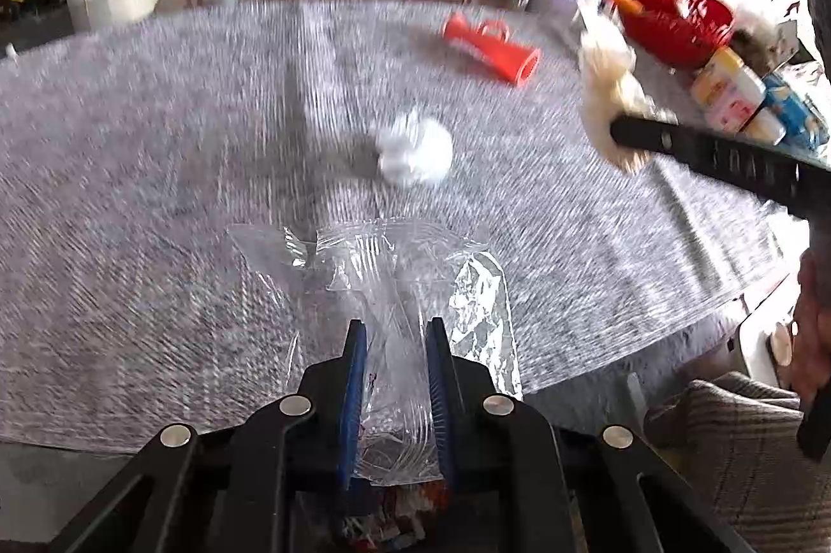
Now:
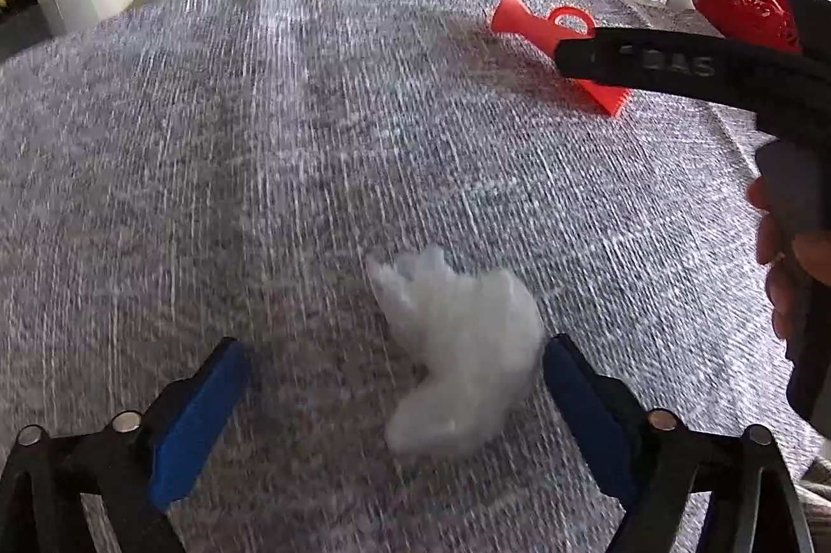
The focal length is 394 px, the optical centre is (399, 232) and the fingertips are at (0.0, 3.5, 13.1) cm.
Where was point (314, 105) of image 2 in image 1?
[340, 69]
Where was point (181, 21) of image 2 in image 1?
[250, 18]
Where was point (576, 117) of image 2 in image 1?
[492, 83]
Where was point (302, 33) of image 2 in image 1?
[330, 33]
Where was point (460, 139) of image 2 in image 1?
[419, 88]
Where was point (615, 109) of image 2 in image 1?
[519, 81]
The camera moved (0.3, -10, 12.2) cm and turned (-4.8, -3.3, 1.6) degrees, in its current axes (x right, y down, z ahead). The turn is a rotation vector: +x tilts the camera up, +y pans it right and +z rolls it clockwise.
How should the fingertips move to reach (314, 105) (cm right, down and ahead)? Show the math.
Match in image 1: (340, 69)
Lens distortion: too large to triangulate
Depth by eye: about 16.7 cm
Right of the camera: about -3.8 cm
Down from the camera: about -5.7 cm
From the fingertips = (right, down, depth) - fingertips = (-3.8, -5.7, 16.7) - (0.0, 3.5, 13.1) = (-3.8, -9.2, 3.6) cm
Is that point where the fingertips would close? no
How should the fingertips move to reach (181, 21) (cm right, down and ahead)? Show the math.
Match in image 1: (250, 18)
Lens distortion: too large to triangulate
Depth by eye: about 19.5 cm
Right of the camera: about -13.8 cm
Down from the camera: about -13.4 cm
From the fingertips = (right, down, depth) - fingertips = (-13.8, -13.4, 19.5) - (0.0, 3.5, 13.1) = (-13.8, -16.9, 6.4) cm
Is that point where the fingertips would close? no
